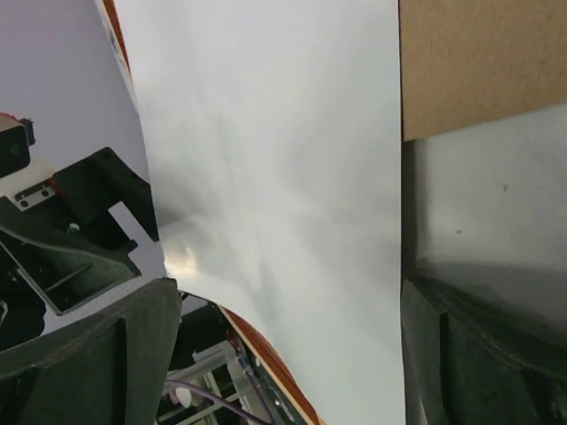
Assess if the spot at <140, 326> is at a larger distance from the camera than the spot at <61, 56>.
nope
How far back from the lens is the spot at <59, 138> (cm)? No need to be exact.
The distance from the camera to the spot at <59, 138> is 79 cm.
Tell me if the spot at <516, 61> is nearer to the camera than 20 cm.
yep
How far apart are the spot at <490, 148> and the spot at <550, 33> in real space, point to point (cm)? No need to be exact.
The estimated distance from the spot at <550, 33> to the spot at <490, 148> is 3 cm.
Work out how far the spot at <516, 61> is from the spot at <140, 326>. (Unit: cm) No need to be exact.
The real-world distance between the spot at <516, 61> and the spot at <140, 326> is approximately 11 cm.
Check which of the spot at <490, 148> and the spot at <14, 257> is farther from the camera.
Of the spot at <490, 148> and the spot at <14, 257>, the more distant from the viewpoint is the spot at <14, 257>.
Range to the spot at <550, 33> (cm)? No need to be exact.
The spot at <550, 33> appears at a camera distance of 8 cm.
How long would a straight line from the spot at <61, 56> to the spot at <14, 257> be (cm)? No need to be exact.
Straight-line distance, the spot at <61, 56> to the spot at <14, 257>: 55 cm.
